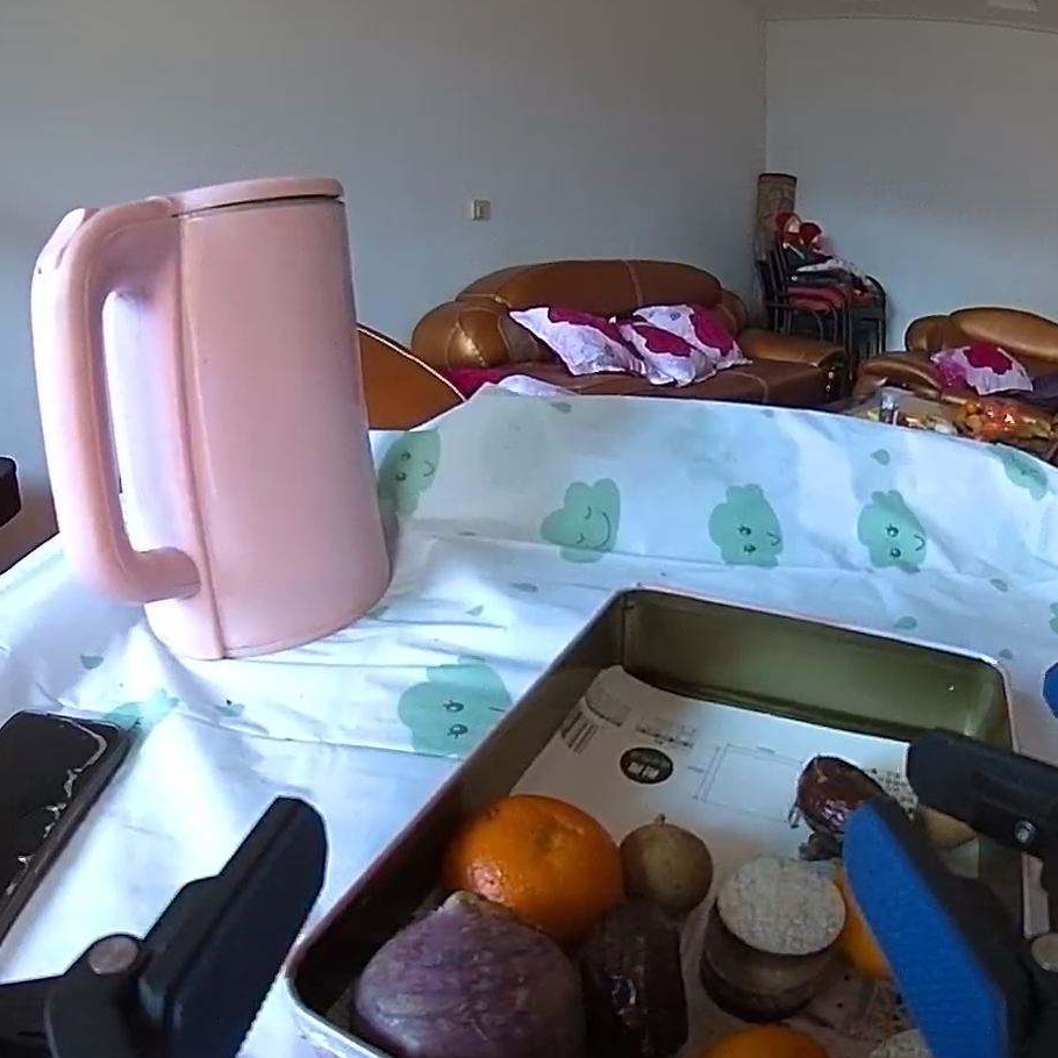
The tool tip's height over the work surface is 7 cm.
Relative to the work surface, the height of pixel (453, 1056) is 4 cm.
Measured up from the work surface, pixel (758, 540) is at 0 cm.
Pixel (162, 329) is 15 cm above the work surface.
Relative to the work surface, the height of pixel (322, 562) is 3 cm.
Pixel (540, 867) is 3 cm above the work surface.
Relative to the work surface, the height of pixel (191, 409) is 11 cm.
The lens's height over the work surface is 17 cm.
